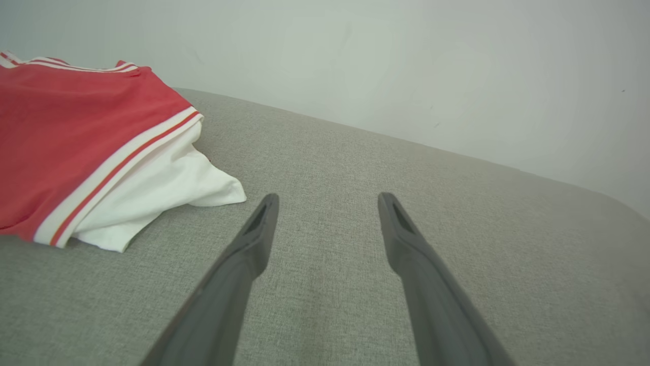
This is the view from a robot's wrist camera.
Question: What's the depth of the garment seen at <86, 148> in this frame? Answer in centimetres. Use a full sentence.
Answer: The range from the camera to the garment seen at <86, 148> is 18.2 cm.

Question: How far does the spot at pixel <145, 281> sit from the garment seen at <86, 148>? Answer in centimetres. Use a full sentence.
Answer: Going straight from the garment seen at <86, 148> to the spot at pixel <145, 281> covers 11.6 cm.

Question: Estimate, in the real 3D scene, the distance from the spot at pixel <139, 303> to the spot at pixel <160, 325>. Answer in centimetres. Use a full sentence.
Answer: The vector from the spot at pixel <139, 303> to the spot at pixel <160, 325> has a length of 2.1 cm.

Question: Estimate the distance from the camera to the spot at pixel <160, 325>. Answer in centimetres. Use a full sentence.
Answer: From where the picture was taken, the spot at pixel <160, 325> is about 14.9 cm away.

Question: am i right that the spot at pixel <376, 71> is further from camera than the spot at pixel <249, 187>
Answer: Yes

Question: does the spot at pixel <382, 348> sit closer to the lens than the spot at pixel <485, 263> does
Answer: Yes

